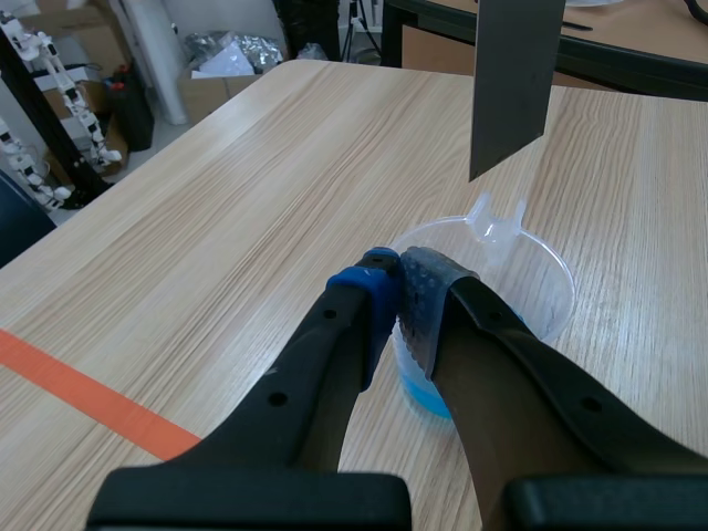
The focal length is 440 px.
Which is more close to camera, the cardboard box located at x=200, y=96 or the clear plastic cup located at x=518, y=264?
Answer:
the clear plastic cup
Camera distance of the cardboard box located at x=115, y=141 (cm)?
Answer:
around 189.2 cm
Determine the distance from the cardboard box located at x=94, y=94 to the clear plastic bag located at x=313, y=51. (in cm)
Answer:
around 101.5 cm
